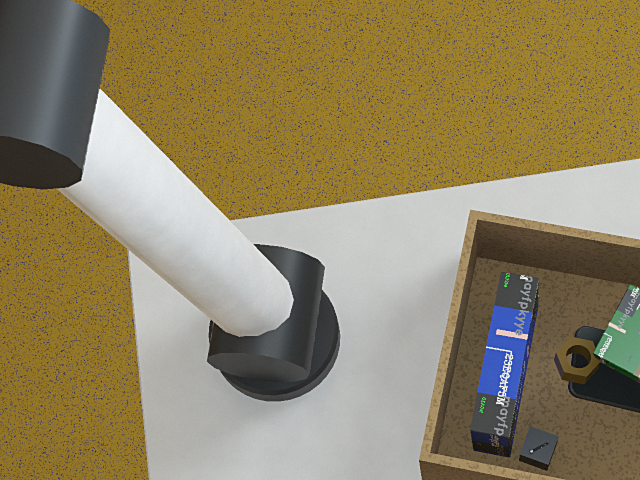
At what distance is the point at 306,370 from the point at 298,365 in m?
0.018

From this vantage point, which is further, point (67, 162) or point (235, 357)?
point (235, 357)

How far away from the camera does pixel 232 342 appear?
164.7 cm

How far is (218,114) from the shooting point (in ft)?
8.856

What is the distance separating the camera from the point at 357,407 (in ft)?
5.770

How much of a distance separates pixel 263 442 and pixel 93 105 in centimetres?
62.4

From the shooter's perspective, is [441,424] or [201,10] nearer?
[441,424]

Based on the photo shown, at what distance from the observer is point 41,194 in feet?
8.791

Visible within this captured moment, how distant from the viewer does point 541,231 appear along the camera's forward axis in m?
1.681

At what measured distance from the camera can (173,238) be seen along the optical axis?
141.7 cm

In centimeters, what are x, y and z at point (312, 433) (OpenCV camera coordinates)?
(-0.8, 20.1, 175.4)

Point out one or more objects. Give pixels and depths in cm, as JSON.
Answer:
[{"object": "nut", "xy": [571, 371], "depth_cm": 164.3}]

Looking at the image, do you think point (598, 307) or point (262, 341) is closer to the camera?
point (262, 341)

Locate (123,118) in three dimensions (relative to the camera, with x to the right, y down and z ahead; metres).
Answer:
(-0.152, -0.094, 1.304)

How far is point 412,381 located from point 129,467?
0.869 m

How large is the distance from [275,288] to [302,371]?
0.106m

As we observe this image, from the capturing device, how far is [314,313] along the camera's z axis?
1687 millimetres

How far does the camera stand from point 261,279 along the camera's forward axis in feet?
5.182
